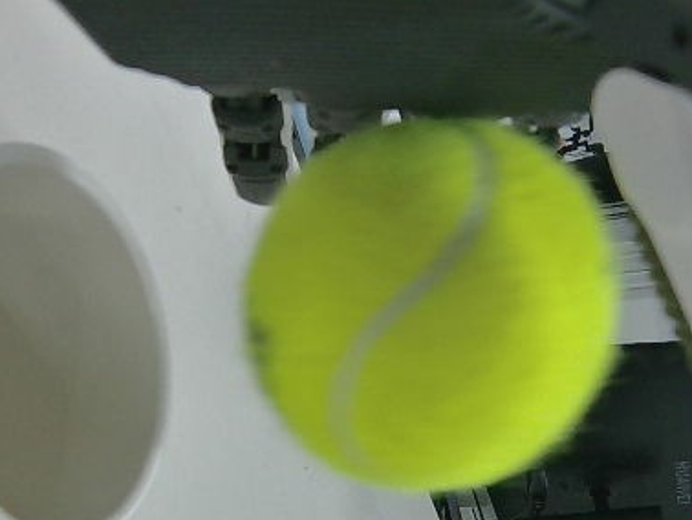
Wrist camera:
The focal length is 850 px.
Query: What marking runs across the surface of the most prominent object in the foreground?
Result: A curved, pale grey seam line
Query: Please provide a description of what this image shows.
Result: A bright yellow-green tennis ball is seen close up in front of dark gripper parts, with a white rounded container at the left on a white surface and dark equipment in the background.
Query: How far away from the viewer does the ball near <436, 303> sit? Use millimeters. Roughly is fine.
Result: roughly 106 mm
